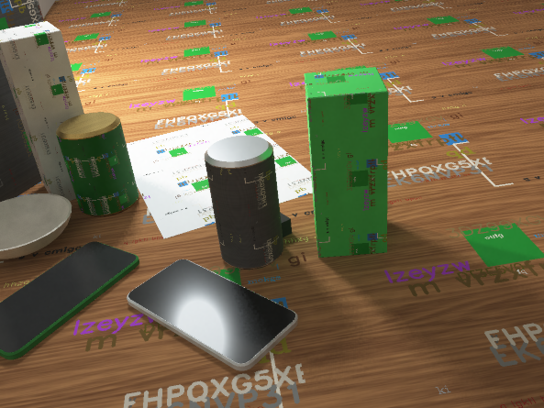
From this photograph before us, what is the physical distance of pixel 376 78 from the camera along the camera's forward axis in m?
0.517

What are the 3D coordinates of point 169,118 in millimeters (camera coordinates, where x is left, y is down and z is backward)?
(173, -144, -956)

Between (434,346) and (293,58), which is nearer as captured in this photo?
(434,346)

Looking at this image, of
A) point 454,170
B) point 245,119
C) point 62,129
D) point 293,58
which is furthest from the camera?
point 293,58

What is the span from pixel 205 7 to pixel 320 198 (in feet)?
4.462

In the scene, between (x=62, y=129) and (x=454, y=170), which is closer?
(x=62, y=129)

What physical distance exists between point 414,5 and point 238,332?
4.192 ft

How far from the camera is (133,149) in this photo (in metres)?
0.858

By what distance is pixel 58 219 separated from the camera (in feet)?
2.223

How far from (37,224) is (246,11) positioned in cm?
113.5

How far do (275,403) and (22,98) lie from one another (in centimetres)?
46.1

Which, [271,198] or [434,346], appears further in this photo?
[271,198]

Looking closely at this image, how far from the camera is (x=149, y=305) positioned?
525mm

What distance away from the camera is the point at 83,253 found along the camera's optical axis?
2.007ft

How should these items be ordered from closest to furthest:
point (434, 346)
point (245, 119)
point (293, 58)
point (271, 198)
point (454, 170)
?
point (434, 346)
point (271, 198)
point (454, 170)
point (245, 119)
point (293, 58)

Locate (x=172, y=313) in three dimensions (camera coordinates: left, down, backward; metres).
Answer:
(0.090, 0.099, -0.513)

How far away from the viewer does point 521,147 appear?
74.3 cm

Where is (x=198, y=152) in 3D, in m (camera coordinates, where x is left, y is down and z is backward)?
(0.107, -0.075, -0.826)

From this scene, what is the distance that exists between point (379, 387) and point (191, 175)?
426 millimetres

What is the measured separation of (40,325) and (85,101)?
0.653 m

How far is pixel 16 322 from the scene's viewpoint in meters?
0.524

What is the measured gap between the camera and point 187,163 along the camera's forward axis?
79.8 cm

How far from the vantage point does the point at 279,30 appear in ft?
4.611
